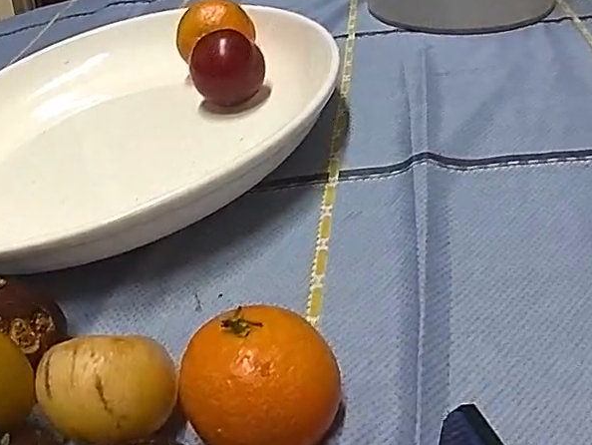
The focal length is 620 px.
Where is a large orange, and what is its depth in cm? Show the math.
Pixel: (258, 376)
Edge pixels: (189, 420), (330, 350)
Span in the image = √((330 - 189)² + (420 - 350)²) = 157 px
Actual span ≈ 4.2 cm
Distance from the camera = focal length × actual span / span in the image = 620 × 4.2 / 157 = 16.6 cm
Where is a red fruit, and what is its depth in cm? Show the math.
Pixel: (225, 61)
Edge pixels: (199, 40), (253, 95)
Span in the image = √((253 - 199)² + (95 - 40)²) = 77 px
Actual span ≈ 4.0 cm
Distance from the camera = focal length × actual span / span in the image = 620 × 4.0 / 77 = 32.2 cm
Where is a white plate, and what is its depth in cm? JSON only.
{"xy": [87, 151], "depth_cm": 33.3}
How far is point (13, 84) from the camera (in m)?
0.396
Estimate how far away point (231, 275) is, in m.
0.236
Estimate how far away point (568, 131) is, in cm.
25.0
